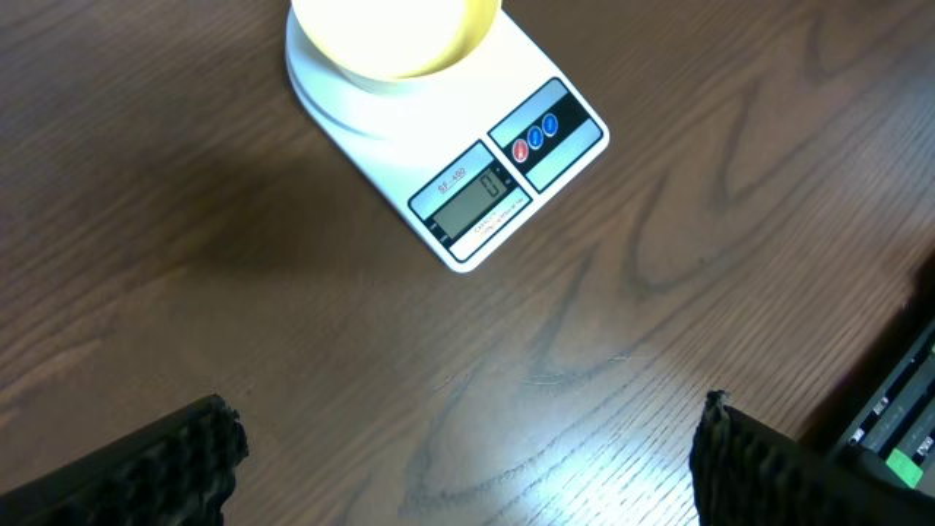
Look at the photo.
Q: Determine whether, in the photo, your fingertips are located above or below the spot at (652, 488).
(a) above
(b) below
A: a
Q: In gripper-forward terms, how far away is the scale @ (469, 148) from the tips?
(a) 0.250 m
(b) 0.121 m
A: a
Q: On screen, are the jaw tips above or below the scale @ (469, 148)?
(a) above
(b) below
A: b
